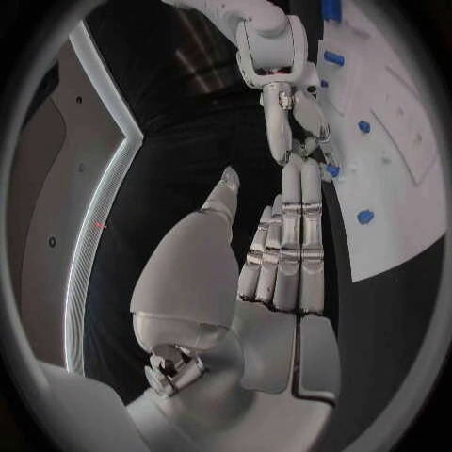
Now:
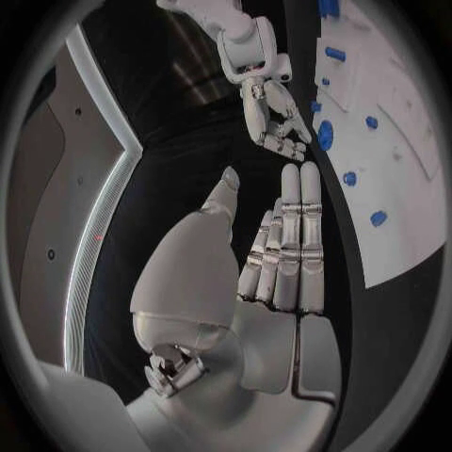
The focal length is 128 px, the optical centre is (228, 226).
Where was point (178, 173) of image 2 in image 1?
[179, 162]
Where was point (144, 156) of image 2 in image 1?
[144, 144]
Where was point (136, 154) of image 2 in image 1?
[136, 142]
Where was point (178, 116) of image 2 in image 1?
[179, 104]
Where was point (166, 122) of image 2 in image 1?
[167, 110]
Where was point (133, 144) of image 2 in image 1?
[134, 132]
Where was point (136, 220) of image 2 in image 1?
[136, 208]
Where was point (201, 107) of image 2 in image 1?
[204, 96]
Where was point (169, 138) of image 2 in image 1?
[169, 126]
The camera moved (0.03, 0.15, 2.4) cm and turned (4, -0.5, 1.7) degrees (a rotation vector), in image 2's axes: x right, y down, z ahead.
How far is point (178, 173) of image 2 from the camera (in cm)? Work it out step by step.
Same point in image 1: (179, 162)
Lens distortion: too large to triangulate
Depth ≈ 98.3 cm
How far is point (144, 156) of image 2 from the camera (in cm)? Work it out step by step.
Same point in image 1: (144, 144)
Lens distortion: too large to triangulate
Depth ≈ 123.7 cm
